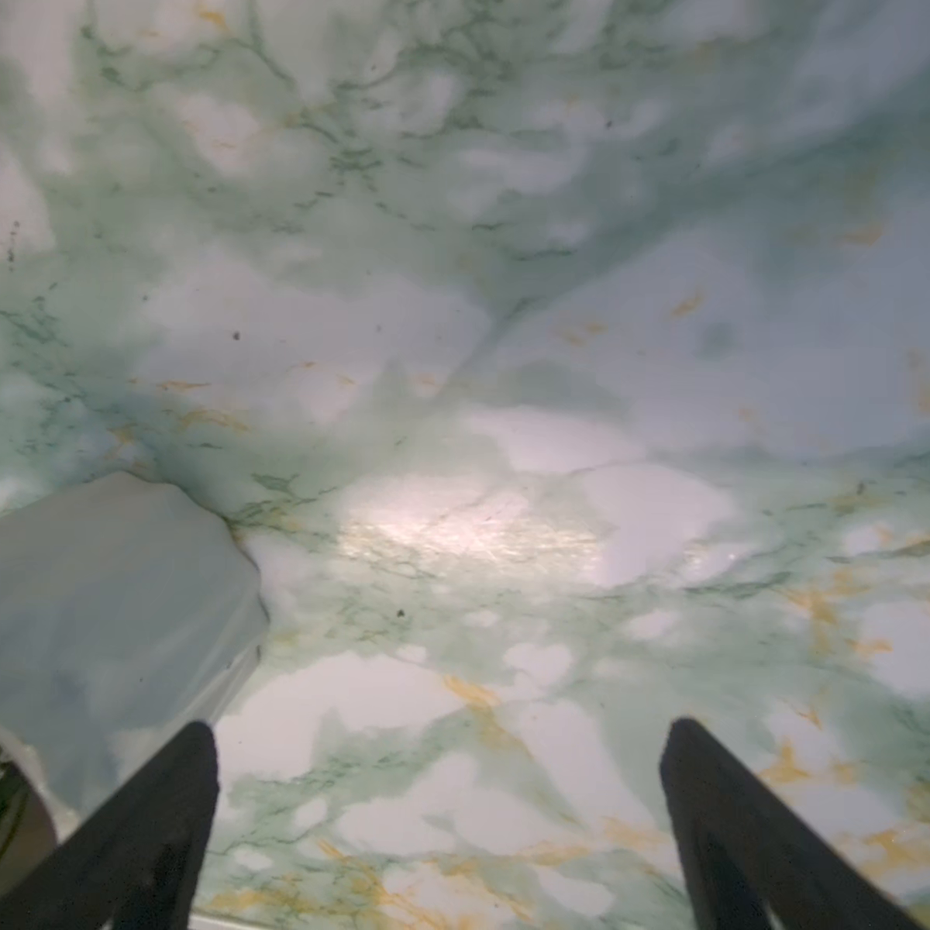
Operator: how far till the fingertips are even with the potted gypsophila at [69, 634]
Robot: Approx. 32 millimetres.
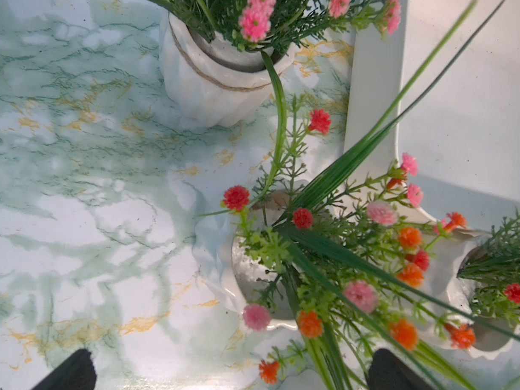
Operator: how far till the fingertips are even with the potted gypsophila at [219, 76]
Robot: Approx. 122 millimetres.
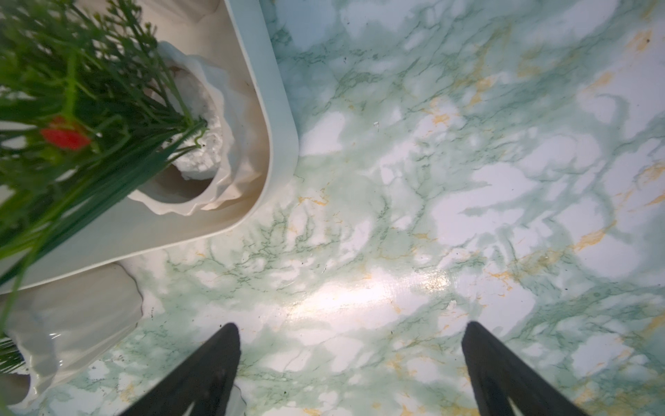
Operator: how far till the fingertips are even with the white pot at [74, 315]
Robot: Approx. 70 millimetres.
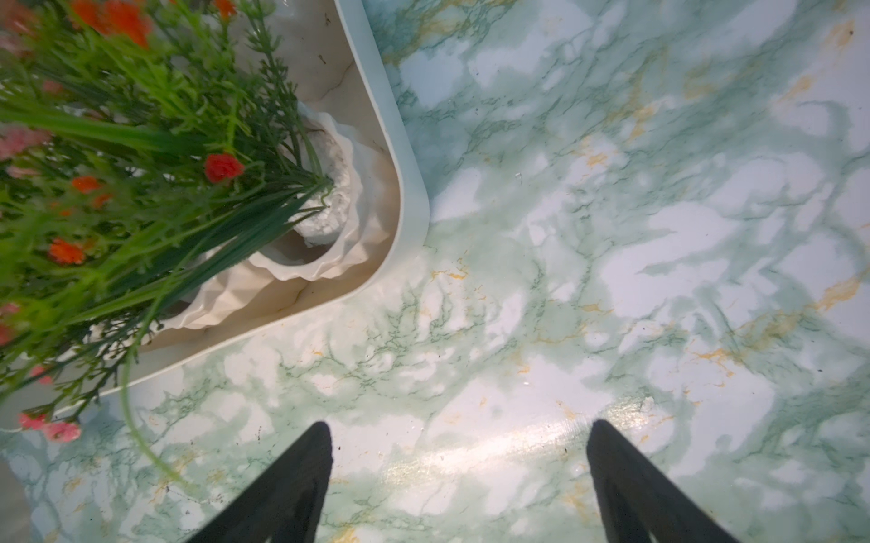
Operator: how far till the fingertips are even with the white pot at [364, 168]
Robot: Approx. 96 millimetres.
